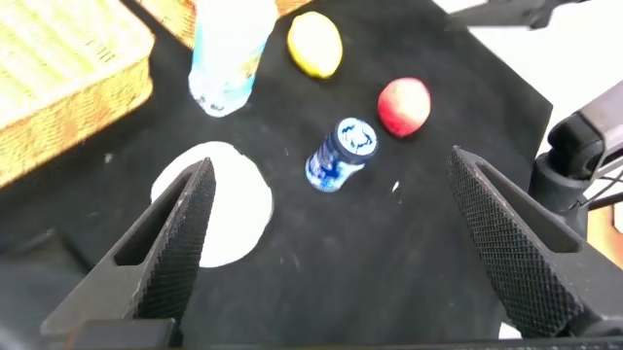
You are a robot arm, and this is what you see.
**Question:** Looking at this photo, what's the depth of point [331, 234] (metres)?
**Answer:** 0.333

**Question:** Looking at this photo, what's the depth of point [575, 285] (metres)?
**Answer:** 0.068

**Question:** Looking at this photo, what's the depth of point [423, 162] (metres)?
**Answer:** 0.438

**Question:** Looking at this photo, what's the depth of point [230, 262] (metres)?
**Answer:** 0.282

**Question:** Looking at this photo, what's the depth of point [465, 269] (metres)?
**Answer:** 0.381

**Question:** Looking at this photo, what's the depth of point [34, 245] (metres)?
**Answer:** 0.233

